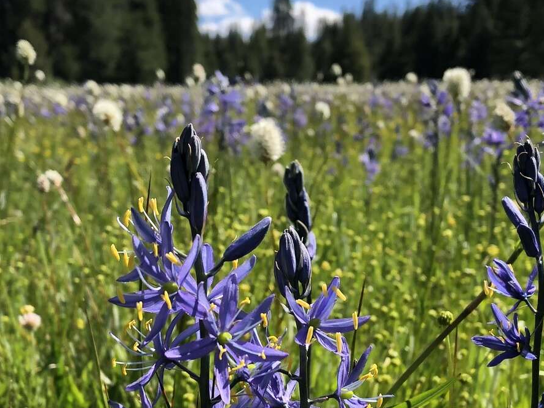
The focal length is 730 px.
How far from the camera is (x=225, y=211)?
13.9 ft

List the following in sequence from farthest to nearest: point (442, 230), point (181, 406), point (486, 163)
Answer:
1. point (486, 163)
2. point (442, 230)
3. point (181, 406)

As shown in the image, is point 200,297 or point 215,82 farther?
point 215,82

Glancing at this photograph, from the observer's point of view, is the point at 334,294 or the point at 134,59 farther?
the point at 134,59

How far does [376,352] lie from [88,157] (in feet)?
14.1

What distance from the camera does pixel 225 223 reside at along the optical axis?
3897mm

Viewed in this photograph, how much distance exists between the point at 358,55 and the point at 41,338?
2283 inches

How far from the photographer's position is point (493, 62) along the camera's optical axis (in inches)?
1991

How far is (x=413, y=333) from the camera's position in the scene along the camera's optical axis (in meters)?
2.68

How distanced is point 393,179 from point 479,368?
11.7ft

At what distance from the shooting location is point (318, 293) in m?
3.22

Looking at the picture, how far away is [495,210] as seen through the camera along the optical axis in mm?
4349

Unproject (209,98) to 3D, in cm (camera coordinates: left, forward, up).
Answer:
(42, 499, 71)

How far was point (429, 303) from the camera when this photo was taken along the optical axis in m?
2.98

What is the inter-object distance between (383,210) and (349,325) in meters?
4.12

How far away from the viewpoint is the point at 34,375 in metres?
2.41

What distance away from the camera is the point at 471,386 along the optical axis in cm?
228

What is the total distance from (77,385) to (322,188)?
306 centimetres

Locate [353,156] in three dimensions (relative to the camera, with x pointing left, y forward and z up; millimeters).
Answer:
(-773, 7012, 435)

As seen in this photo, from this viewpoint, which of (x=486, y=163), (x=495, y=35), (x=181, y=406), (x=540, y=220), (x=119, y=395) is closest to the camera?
(x=540, y=220)

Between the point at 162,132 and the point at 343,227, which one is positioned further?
the point at 162,132

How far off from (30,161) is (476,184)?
147 inches

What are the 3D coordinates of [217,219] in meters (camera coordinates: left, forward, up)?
(0.29, 3.90, -0.09)
